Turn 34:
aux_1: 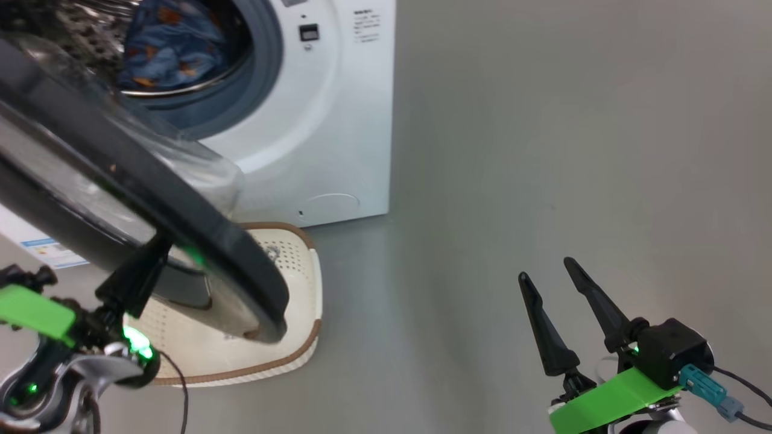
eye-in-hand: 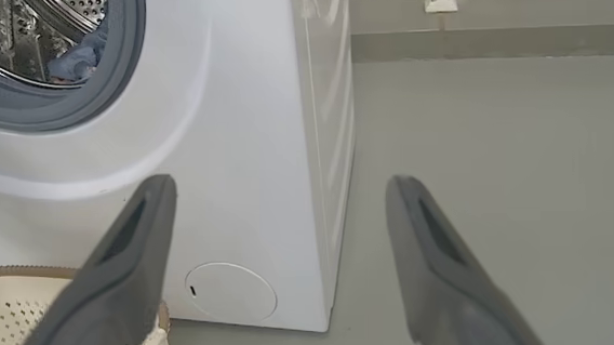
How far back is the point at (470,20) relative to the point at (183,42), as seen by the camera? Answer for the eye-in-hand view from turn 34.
28.1 inches
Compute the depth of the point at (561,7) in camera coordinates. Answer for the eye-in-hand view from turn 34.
45.2 inches
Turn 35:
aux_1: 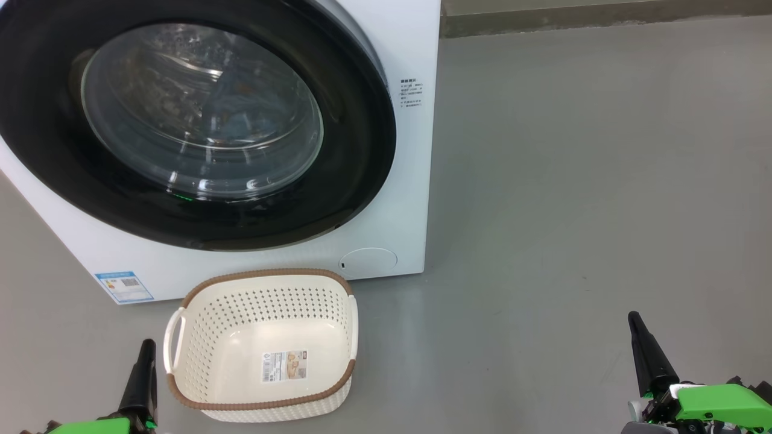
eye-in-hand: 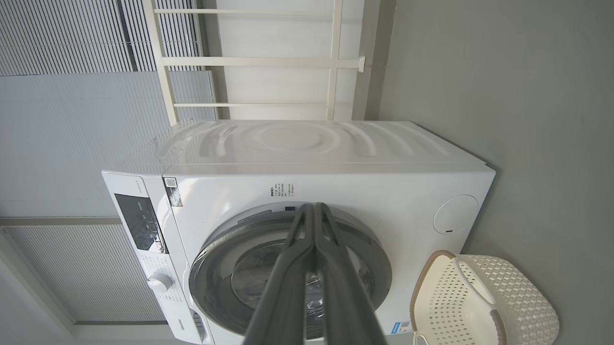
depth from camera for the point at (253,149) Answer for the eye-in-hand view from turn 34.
18.2 inches
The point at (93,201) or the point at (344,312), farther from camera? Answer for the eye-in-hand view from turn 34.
The point at (344,312)
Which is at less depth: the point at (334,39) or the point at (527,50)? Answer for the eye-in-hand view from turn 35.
The point at (527,50)
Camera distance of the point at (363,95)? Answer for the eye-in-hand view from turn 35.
43.8 inches
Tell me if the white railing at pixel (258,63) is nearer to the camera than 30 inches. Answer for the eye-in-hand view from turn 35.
No
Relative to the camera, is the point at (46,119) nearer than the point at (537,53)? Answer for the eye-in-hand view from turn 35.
No
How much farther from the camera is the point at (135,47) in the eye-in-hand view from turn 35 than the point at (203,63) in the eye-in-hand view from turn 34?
24.3 inches
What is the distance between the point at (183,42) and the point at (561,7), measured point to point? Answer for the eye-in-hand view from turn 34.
39.5 inches
